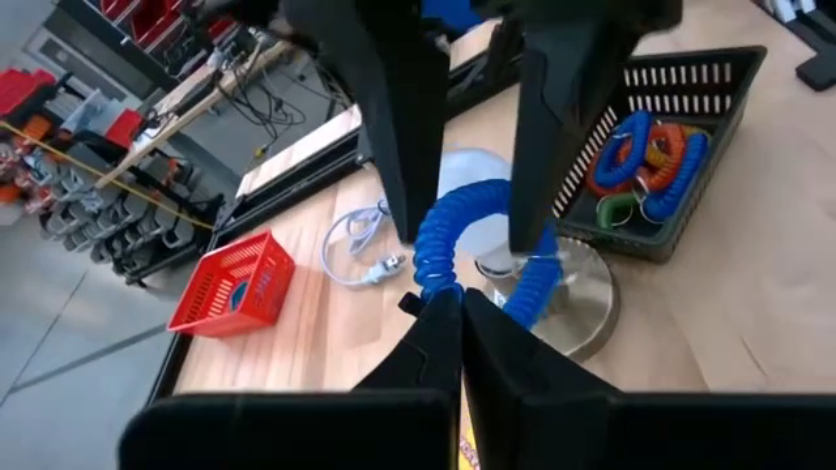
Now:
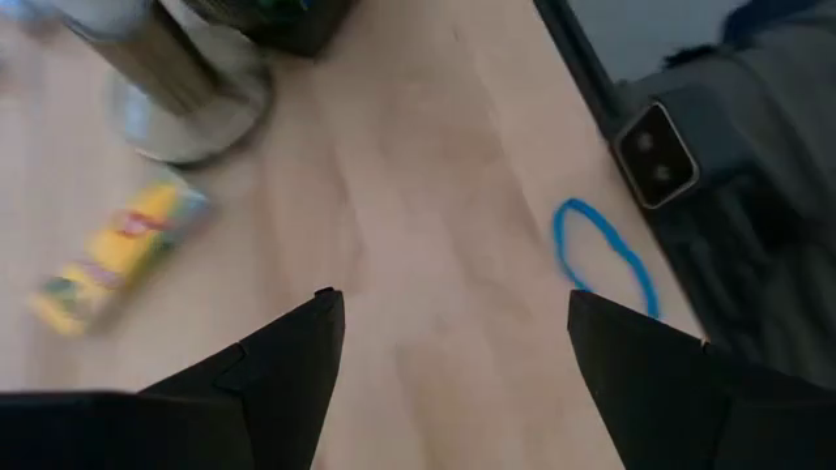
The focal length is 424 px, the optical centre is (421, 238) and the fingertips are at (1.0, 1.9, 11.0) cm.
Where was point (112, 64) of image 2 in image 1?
[497, 288]
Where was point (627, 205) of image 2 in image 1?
out of view
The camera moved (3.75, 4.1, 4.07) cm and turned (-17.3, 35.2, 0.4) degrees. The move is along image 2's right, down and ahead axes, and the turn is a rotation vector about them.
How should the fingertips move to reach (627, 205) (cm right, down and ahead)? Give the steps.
In image 1: out of view, so can't triangulate
Estimated depth ≈ 22.9 cm
Right of the camera = (x - centre x) · depth / focal length = (627 - 421) · 22.9 / 424 = 11.1 cm
Down from the camera = (y - centre y) · depth / focal length = (205 - 238) · 22.9 / 424 = -1.8 cm
Offset = (right, down, depth) - fingertips = (11.1, -1.8, 22.9) - (1.0, 1.9, 11.0) = (10.1, -3.7, 11.9) cm
Between the fingers? no
